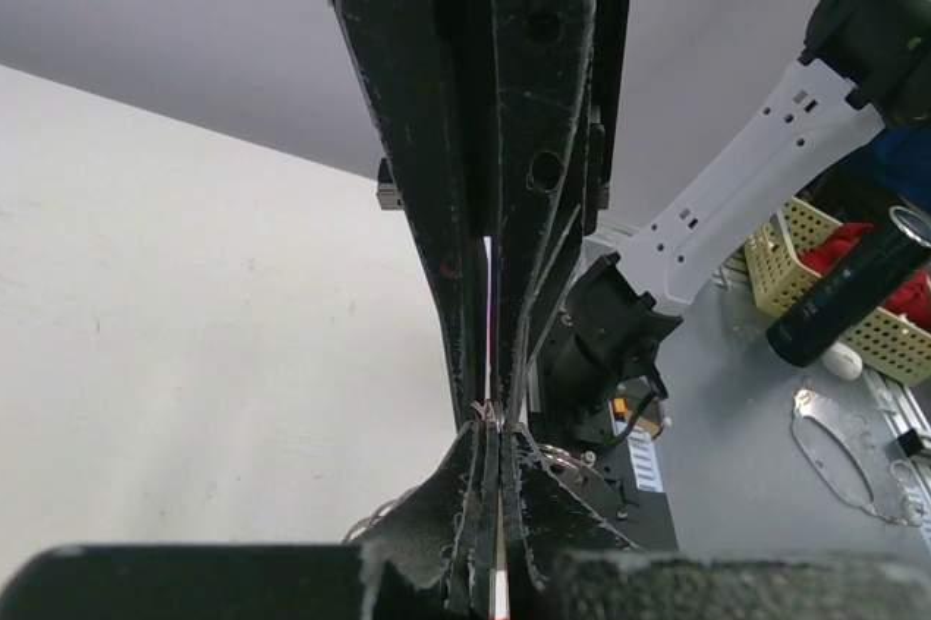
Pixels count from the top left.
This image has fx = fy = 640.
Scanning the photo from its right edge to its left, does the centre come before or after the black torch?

After

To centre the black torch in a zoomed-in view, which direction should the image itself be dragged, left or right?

Left

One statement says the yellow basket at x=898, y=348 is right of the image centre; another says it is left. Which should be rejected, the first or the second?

The second

